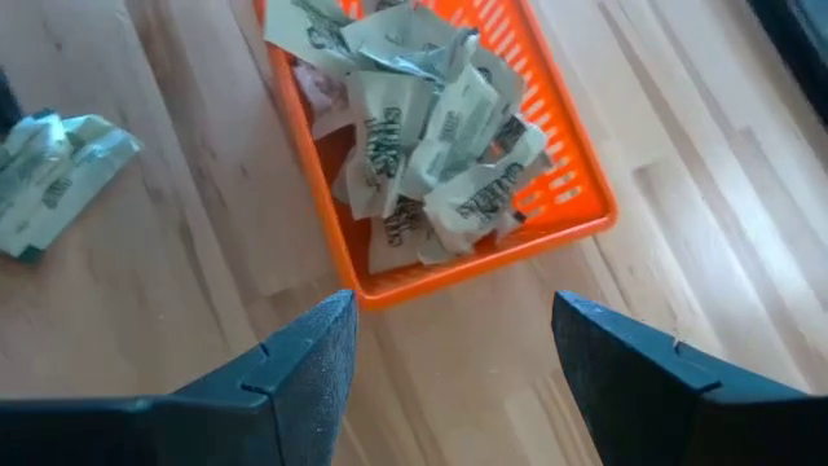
With the packet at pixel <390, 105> as reference, answer right or left: where is the small square orange plastic bin at pixel <567, 202> in the image?
Answer:
Right
Would a 7 inches advance along the gripper axis leave the fingertips short of the level of the small square orange plastic bin at pixel <567, 202>? Answer yes or no.
Answer:
No
I need the image direction: is the packet up or down from the small square orange plastic bin at pixel <567, 202> in this shot?
Answer:
Up
